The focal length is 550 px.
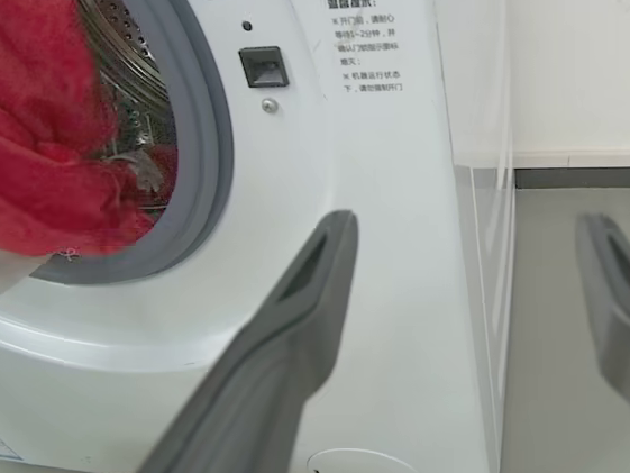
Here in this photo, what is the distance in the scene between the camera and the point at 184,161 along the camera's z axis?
14.36 inches

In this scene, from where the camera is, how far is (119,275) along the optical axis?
1.521 feet

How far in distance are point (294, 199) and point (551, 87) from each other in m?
0.635

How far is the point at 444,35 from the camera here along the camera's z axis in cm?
25.1

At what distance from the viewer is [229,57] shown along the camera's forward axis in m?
0.311

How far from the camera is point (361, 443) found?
0.492 m

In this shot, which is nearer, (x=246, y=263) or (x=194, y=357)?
(x=246, y=263)

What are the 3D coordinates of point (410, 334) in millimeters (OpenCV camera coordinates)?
(64, 66, 380)

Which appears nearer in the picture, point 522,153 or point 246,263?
point 246,263

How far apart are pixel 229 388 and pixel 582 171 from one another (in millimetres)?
951

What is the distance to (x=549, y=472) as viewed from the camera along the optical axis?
0.559m

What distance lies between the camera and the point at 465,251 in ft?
1.062

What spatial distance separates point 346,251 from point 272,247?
0.294 meters

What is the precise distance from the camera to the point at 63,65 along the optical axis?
37.7 cm

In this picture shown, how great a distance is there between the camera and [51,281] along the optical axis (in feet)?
1.651

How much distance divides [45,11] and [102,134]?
0.269 feet

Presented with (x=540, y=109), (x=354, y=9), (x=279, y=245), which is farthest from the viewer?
(x=540, y=109)

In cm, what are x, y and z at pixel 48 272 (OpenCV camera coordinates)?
(-20.3, 2.6, 49.4)

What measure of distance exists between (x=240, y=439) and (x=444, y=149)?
9.03 inches

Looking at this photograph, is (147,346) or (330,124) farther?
(147,346)

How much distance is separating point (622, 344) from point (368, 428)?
0.419 m

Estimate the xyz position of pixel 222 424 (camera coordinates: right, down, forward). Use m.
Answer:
(-0.011, 0.023, 0.073)

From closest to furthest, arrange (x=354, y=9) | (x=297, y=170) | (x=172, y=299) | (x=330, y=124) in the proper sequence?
(x=354, y=9) → (x=330, y=124) → (x=297, y=170) → (x=172, y=299)
